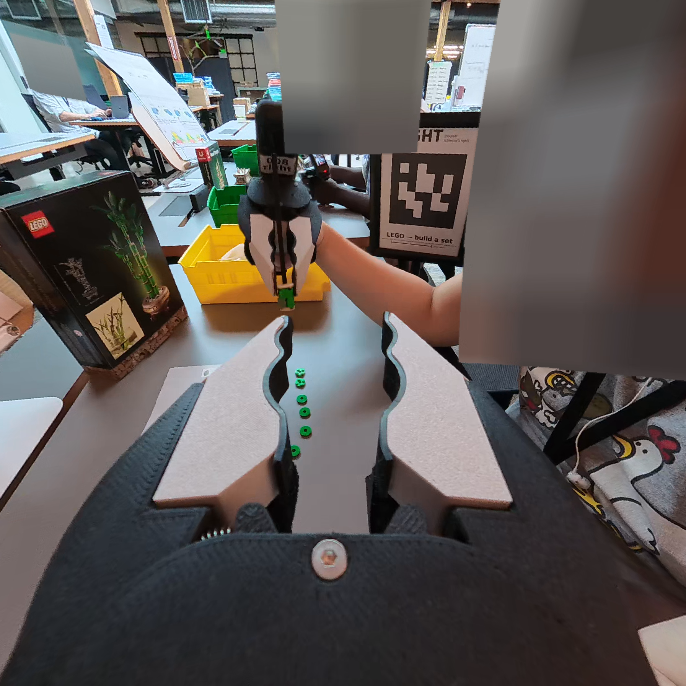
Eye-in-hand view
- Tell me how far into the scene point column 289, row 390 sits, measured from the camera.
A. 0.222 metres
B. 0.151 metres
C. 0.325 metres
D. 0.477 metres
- D
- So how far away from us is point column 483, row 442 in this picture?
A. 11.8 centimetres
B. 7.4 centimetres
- B
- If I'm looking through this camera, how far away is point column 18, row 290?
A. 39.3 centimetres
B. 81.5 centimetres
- A
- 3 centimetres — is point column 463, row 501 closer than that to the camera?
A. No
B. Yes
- A
